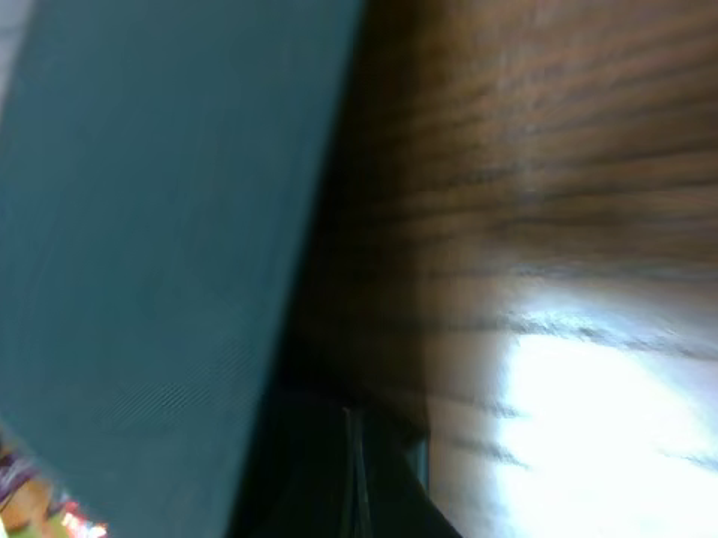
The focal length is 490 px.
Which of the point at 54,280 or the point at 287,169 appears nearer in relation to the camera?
the point at 287,169

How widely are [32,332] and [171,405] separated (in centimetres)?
6.4

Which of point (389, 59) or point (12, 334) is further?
point (12, 334)

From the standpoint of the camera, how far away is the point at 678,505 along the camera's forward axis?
105 millimetres

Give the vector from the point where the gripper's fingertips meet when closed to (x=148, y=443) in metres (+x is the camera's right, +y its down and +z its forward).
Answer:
(-0.043, 0.003, 0.009)

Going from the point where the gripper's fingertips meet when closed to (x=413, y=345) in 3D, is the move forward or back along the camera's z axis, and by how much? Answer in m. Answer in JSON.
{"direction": "forward", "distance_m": 0.044}

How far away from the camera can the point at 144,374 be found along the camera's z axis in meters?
0.108

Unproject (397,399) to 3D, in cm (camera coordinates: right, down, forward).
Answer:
(1.2, 4.0, 14.9)

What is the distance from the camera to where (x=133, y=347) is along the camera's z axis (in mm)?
112

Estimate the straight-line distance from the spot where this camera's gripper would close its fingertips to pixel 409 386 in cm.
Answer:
5.2

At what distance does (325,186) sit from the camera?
143 millimetres

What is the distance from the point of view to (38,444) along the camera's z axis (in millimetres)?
125

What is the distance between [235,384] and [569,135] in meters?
0.083

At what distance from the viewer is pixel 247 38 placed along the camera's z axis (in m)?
0.108

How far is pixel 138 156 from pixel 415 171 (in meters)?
0.070

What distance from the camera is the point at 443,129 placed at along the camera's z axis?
11.5 centimetres

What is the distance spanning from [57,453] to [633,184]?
0.146 m

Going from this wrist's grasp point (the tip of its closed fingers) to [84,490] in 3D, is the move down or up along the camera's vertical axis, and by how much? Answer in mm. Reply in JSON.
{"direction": "down", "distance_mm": 18}

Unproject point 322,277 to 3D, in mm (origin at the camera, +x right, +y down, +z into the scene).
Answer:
(-12, 3, 155)

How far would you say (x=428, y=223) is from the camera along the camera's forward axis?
125 mm

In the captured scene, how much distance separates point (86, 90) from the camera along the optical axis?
0.139 m

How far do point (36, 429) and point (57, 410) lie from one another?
11 mm

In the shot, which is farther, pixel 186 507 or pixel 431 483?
pixel 431 483

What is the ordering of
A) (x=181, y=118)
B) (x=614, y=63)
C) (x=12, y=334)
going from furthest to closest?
(x=12, y=334)
(x=181, y=118)
(x=614, y=63)

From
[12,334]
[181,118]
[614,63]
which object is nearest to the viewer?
[614,63]

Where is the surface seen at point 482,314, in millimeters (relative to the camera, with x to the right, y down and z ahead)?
(31, 11, 122)

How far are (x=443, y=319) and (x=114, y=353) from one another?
0.272ft
